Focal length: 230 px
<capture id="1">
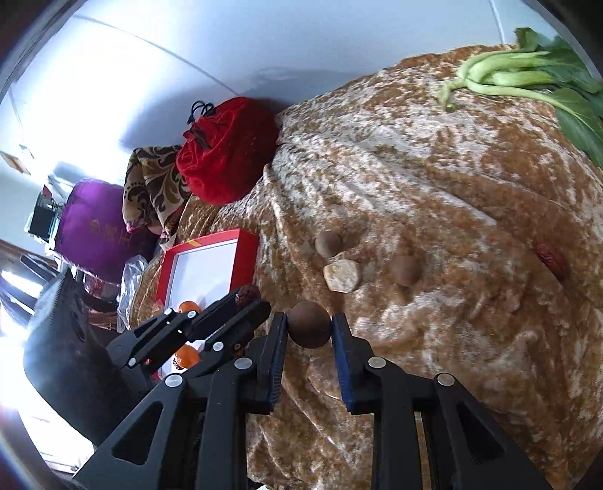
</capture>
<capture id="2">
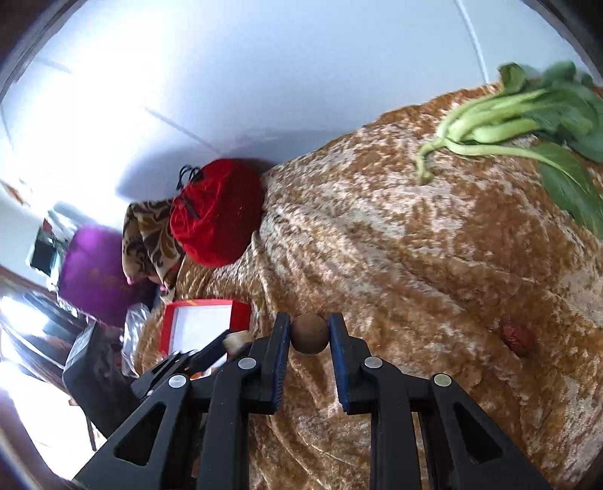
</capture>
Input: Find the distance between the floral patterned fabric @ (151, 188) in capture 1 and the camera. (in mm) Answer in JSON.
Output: {"answer_mm": 385}
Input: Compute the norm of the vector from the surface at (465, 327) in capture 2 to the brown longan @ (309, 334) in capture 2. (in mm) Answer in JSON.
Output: {"answer_mm": 105}
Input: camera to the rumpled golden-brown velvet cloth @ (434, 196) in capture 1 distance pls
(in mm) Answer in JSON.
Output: {"answer_mm": 140}
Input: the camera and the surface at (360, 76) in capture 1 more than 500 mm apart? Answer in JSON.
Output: {"answer": false}
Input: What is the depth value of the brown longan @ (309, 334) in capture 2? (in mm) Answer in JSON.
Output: {"answer_mm": 109}
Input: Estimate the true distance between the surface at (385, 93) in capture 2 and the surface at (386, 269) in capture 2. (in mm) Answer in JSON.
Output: {"answer_mm": 201}
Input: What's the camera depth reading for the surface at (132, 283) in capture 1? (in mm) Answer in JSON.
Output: {"answer_mm": 465}
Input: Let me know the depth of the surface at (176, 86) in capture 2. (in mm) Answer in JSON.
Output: {"answer_mm": 205}
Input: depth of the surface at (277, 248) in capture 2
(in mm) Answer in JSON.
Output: {"answer_mm": 281}
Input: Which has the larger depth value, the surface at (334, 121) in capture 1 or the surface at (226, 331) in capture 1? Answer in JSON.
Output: {"answer": "surface at (334, 121) in capture 1"}
